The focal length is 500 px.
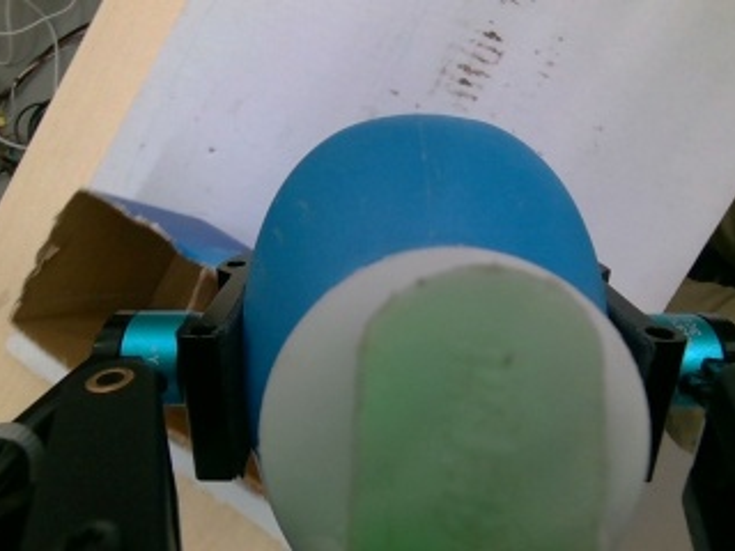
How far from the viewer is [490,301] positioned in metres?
0.061

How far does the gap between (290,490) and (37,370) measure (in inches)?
21.04

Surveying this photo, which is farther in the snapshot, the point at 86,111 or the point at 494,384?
the point at 86,111

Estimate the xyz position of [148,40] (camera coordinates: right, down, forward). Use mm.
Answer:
(-210, -225, 471)

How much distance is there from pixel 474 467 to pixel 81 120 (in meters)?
0.549

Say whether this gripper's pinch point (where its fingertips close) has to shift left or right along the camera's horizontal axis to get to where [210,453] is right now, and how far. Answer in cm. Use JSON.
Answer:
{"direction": "left", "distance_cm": 3.6}

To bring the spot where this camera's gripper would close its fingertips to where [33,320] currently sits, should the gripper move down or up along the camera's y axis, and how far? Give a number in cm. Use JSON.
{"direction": "down", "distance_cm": 2.2}

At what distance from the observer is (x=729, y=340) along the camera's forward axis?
0.088 meters

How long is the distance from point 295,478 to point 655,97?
18.11 inches

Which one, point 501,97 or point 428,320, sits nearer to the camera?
point 428,320

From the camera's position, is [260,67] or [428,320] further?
[260,67]

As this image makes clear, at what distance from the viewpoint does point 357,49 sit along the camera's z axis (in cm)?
43.9

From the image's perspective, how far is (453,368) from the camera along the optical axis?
6.0 cm

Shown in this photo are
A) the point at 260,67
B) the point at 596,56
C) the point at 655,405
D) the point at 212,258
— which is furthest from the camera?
the point at 260,67

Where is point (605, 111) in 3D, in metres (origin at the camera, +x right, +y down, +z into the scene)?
(0.198, -0.137, 0.416)

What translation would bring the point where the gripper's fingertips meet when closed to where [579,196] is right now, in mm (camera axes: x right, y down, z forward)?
(170, -74, 306)

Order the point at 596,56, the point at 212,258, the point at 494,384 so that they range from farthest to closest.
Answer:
the point at 596,56 > the point at 212,258 > the point at 494,384

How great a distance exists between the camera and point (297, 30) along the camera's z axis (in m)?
0.445

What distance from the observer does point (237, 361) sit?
8.7cm

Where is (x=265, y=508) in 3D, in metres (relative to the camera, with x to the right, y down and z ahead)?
(-0.094, 0.214, 0.454)

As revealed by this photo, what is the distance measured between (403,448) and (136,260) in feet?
1.295

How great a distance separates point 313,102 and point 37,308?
0.272 metres

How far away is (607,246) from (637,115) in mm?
111

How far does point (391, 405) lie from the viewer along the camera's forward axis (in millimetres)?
60

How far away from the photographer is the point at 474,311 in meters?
0.061

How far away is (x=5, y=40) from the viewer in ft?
3.905

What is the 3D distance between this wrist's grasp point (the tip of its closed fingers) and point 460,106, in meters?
0.358
